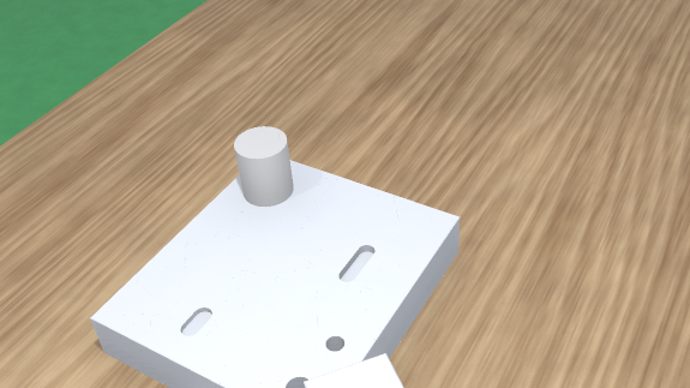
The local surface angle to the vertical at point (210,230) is 90°.
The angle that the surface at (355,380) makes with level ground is 0°.
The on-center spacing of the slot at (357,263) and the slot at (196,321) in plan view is 0.101 metres.
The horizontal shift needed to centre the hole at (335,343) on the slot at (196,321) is 0.082 metres.
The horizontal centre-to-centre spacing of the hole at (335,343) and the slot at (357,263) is 0.061 metres.
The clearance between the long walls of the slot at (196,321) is 0.011 metres.
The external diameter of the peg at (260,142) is 0.035 metres.
